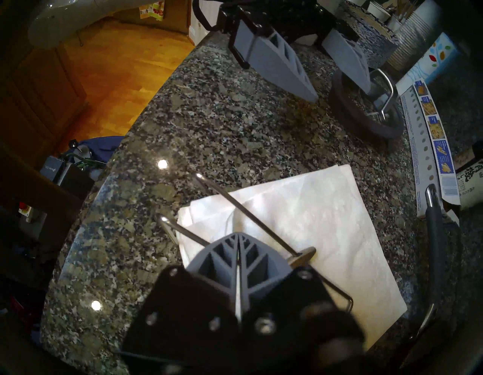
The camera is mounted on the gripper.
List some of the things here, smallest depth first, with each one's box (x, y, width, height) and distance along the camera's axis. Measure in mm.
white paper napkin: [177, 165, 230, 184], 160 mm
patterned basket: [338, 0, 61, 69], 306 mm

